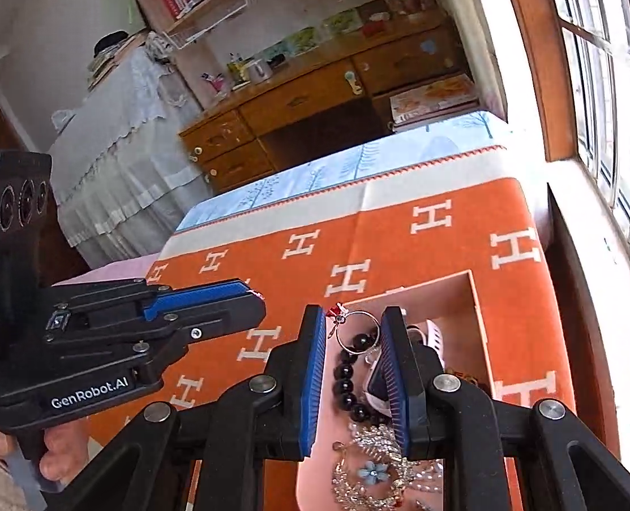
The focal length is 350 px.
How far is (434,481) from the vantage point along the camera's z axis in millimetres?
182

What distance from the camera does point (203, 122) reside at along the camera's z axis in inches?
52.55

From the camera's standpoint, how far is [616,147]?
471 mm

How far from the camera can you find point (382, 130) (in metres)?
1.226

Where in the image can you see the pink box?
(478, 298)

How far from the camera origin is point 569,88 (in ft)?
2.018

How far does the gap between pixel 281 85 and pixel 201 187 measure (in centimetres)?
69.9

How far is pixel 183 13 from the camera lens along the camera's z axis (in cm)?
125.9

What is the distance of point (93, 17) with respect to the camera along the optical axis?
131.2 cm

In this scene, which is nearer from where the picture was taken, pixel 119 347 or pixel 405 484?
pixel 119 347

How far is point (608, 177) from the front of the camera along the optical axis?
61.1cm

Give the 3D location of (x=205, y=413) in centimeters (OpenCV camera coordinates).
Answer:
(-2.7, 3.8, 7.4)

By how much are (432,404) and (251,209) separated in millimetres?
567

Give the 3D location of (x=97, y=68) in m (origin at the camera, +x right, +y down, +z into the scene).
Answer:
(-1.257, -1.006, 1.445)

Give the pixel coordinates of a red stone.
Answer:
(335, 311)

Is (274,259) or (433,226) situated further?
(274,259)

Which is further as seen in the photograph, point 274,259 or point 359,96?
point 359,96

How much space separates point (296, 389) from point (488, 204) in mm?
328

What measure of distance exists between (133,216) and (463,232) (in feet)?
5.926
